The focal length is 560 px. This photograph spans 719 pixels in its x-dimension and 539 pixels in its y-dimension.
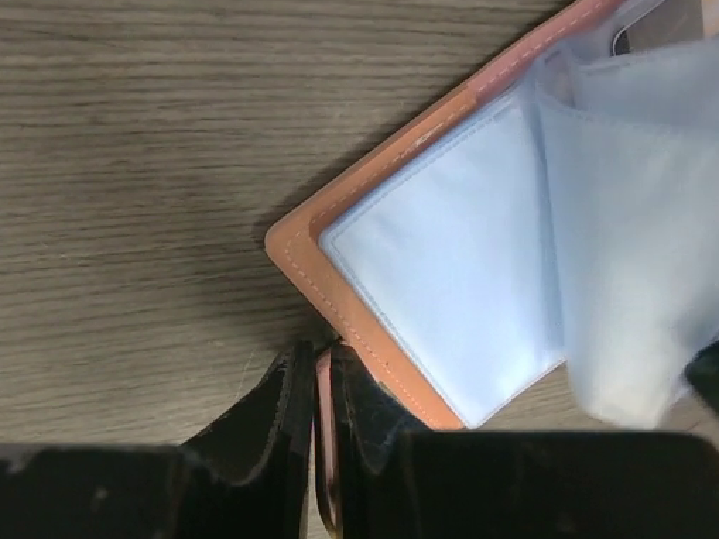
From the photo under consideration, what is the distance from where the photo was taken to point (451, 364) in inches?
6.28

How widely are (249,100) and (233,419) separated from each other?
0.06m

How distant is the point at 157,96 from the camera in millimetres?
105

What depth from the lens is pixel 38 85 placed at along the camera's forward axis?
3.80 inches

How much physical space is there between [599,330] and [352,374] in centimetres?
6.4

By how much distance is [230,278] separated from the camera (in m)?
0.13

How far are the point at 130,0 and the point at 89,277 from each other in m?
0.06

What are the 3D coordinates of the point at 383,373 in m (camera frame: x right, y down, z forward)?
(0.007, 0.029, 0.156)

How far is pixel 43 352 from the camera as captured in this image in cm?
12.3

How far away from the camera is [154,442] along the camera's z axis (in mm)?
149

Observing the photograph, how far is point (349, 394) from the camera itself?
102 mm

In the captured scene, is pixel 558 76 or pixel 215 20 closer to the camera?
pixel 215 20

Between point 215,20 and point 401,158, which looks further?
point 401,158

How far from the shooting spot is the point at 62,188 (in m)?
0.11

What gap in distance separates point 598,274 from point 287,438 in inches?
3.38

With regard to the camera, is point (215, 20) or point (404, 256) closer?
point (215, 20)

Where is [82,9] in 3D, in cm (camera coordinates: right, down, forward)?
(-4.7, -4.5, 9.3)

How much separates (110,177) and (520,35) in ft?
0.30

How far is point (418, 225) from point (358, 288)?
0.071 feet

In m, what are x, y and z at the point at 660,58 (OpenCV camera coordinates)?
(0.067, -0.047, 0.128)

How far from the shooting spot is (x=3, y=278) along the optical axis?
11.1 cm
